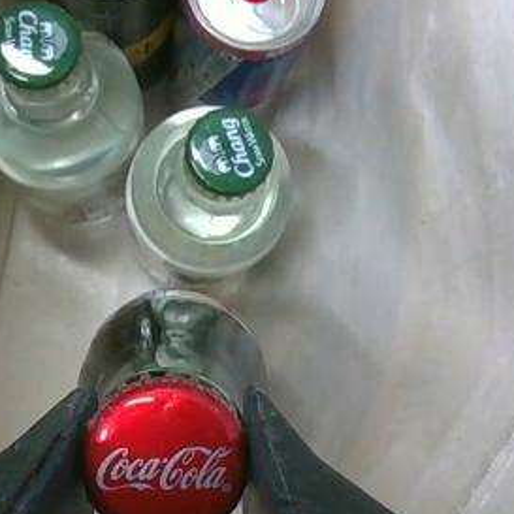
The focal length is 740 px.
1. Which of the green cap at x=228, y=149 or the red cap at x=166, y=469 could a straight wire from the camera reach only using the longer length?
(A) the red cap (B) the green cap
(B)
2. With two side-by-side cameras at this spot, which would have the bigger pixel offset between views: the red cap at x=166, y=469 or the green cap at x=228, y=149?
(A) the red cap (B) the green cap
(A)
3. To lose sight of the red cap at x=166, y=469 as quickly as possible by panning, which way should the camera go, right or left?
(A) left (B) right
(B)
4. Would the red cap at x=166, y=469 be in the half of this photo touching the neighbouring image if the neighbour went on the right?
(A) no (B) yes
(A)
